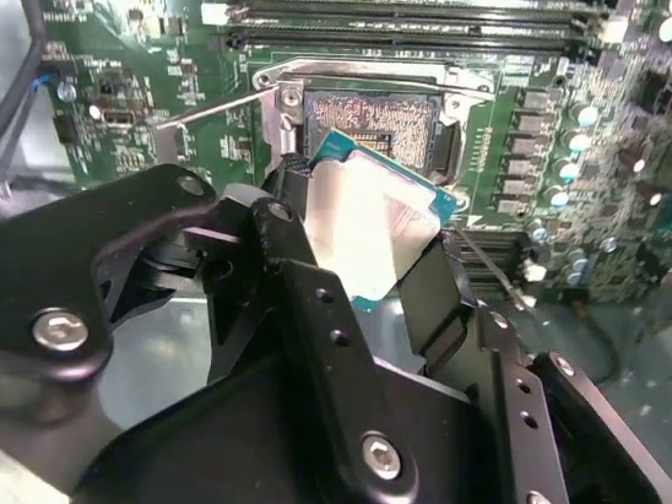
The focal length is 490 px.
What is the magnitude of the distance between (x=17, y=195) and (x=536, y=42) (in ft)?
0.878

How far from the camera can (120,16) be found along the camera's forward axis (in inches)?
7.60

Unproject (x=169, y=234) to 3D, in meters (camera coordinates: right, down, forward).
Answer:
(-0.032, -0.003, 0.093)

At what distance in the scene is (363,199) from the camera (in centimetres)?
13.9

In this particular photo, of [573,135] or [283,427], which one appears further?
[573,135]

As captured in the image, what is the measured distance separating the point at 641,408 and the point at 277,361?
0.701 ft

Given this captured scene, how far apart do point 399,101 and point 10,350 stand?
0.182 metres

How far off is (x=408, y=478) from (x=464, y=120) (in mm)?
179

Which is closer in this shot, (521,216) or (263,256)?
(263,256)

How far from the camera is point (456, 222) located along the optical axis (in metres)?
0.247

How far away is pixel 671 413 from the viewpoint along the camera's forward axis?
0.691 ft

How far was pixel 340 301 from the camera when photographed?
8.7 cm

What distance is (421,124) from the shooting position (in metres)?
0.213

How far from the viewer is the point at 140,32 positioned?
0.644 feet

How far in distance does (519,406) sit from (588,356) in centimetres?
18.7

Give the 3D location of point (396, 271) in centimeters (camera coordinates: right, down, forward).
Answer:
(1.9, 0.6, 15.4)

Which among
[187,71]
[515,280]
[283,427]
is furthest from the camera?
[515,280]

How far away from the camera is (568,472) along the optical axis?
0.098 m

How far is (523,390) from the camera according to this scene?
95 millimetres

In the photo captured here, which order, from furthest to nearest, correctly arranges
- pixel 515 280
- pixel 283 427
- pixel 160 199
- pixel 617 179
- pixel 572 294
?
pixel 572 294 > pixel 515 280 > pixel 617 179 > pixel 160 199 > pixel 283 427

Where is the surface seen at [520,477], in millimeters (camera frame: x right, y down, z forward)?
(27, 33, 71)

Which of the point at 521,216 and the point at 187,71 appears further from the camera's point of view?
the point at 521,216

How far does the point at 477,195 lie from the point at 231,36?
13.4 cm
